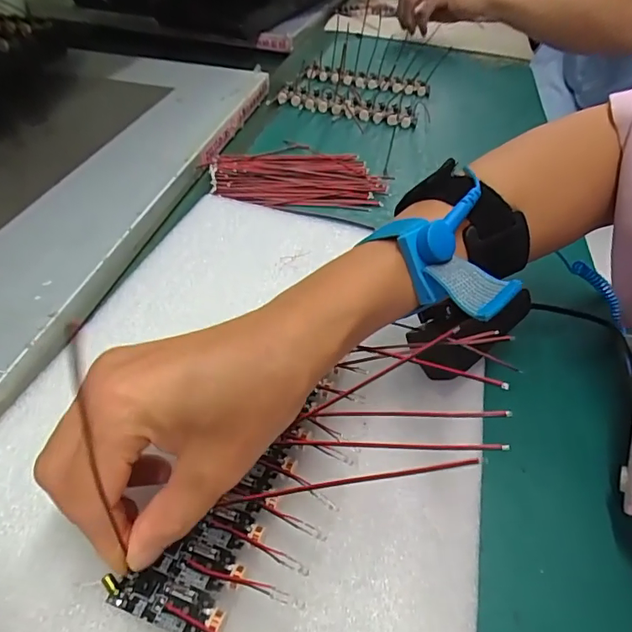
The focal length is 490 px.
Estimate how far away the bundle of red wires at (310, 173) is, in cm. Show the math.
Edges: (211, 175), (388, 178)
Physical size ≈ 15.6 cm
Size in the image = √((388 - 211)² + (178 - 175)²) = 177 px
Distance = focal length × physical size / size in the image = 490 × 15.6 / 177 = 43.2 cm
